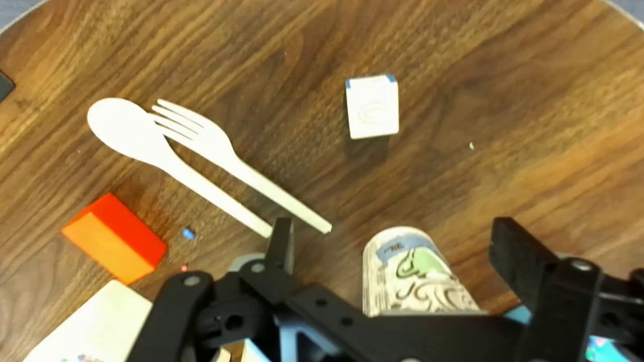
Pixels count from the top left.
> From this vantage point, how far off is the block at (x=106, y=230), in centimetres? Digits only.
25.5
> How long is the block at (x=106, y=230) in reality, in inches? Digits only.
2.5
